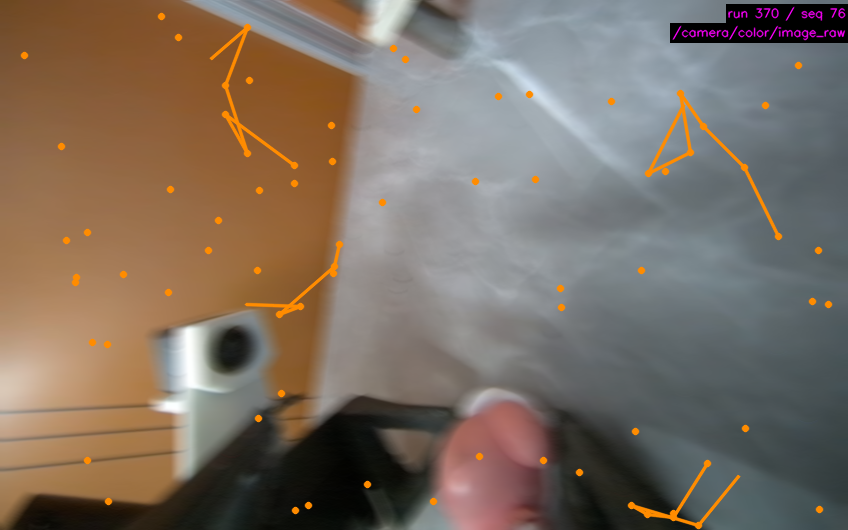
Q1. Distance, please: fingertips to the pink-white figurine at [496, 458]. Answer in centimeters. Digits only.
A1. 2.8

